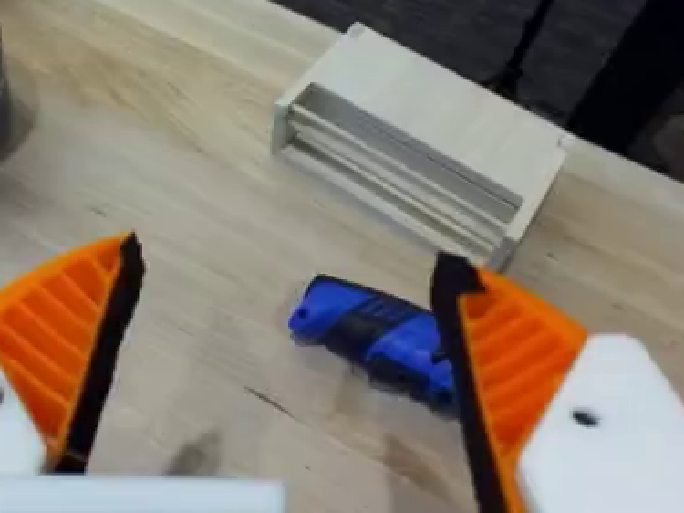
| the blue screwdriver near (x=376, y=331) depth from viewpoint | 39.6 cm |
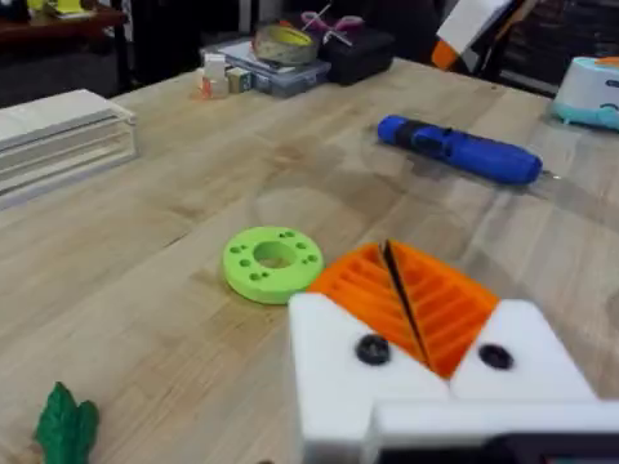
| the white stacked block near (x=31, y=146) depth from viewpoint | 46.5 cm |
